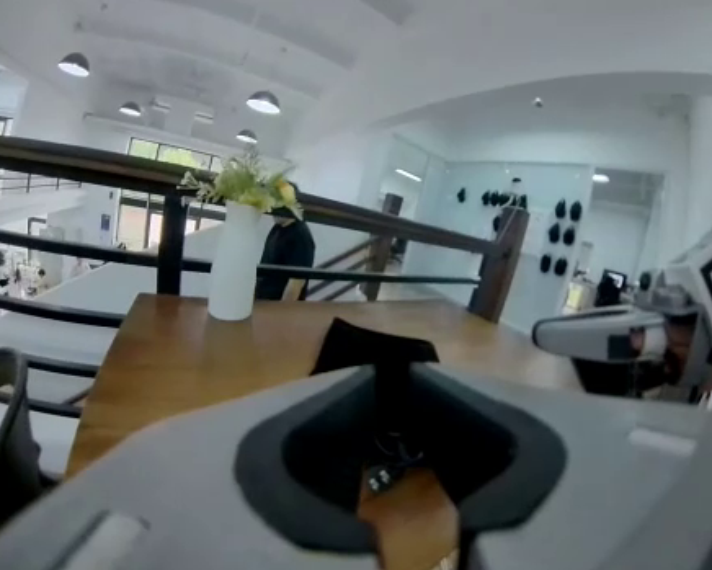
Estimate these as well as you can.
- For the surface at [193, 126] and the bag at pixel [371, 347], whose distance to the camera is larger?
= surface at [193, 126]
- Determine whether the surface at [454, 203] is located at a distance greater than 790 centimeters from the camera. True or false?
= False.
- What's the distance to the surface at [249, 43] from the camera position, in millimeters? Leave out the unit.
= 2616
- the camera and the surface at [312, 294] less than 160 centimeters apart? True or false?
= False.
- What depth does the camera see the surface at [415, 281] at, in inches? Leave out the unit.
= 40.5
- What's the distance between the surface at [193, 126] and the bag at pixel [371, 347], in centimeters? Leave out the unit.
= 632.2
